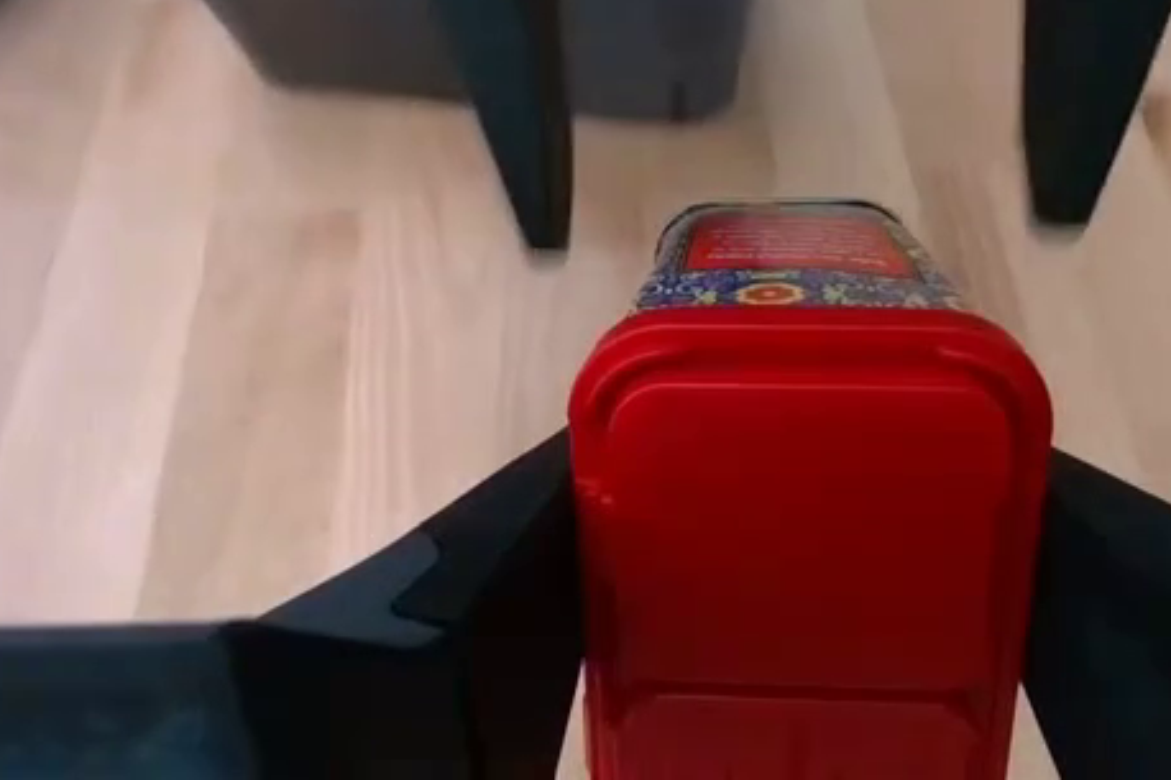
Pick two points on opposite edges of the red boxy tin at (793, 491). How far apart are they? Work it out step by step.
Physical size ≈ 4.5 cm
Opposite edges: (576, 491), (1041, 491)
Apparent size = 1041 - 576 = 465 px
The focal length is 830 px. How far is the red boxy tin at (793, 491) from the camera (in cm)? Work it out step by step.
Distance = focal length · physical size / apparent size = 830 · 4.5 / 465 = 8.0 cm
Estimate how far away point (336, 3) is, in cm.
25.4
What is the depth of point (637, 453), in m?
0.079
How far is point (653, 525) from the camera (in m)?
0.082
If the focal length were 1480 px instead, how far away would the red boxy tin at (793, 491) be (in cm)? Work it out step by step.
Distance = focal length · physical size / apparent size = 1480 · 4.5 / 465 = 14.3 cm
